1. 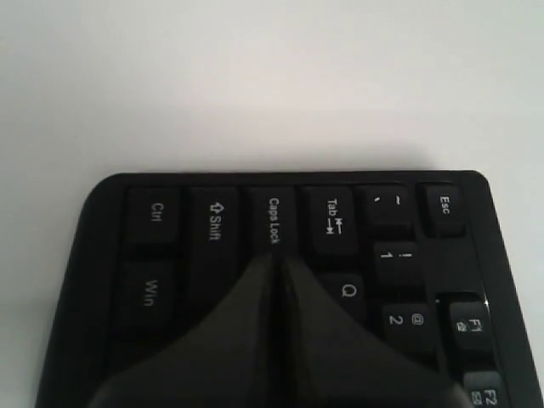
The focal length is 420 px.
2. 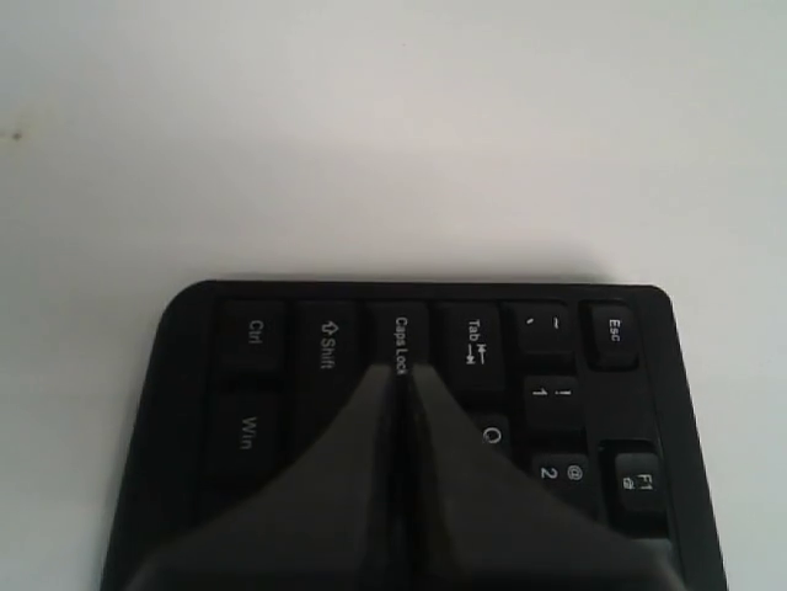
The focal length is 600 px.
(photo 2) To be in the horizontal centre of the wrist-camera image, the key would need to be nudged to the right.
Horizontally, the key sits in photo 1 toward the left.
